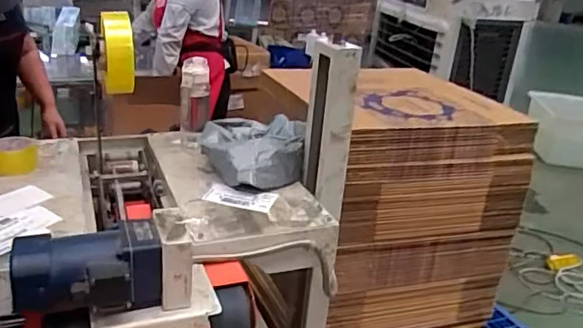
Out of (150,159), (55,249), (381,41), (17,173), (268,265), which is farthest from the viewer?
(381,41)

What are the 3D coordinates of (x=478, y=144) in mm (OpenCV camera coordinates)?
(459, -50, 1377)

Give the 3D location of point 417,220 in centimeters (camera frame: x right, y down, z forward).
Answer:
(31.1, 14.0, 138.1)

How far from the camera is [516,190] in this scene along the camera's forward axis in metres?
1.44

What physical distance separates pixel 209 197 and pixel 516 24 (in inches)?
59.98

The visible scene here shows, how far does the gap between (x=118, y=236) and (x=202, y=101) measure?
54.39 inches

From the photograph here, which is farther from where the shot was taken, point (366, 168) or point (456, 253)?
point (456, 253)

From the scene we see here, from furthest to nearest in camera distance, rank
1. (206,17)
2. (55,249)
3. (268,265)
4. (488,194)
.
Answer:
(206,17) → (488,194) → (268,265) → (55,249)

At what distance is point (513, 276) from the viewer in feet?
8.32

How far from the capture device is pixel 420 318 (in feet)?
4.98

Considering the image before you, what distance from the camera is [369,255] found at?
4.483 feet

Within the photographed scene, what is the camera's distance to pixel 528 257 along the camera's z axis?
267.8 centimetres

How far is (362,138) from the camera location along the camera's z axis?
1264 millimetres

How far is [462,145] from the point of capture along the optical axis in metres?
1.37

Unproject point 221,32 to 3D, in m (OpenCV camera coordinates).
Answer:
(-0.270, -0.507, 2.065)

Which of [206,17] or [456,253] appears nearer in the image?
[456,253]

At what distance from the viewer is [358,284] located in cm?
140.0

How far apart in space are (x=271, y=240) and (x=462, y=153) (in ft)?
2.15

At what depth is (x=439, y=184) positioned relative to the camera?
1353 mm

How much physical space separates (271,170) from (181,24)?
1.03m

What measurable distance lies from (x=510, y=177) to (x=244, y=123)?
70.0 cm

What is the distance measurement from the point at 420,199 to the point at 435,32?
3.046ft

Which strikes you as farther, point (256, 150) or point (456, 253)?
point (456, 253)
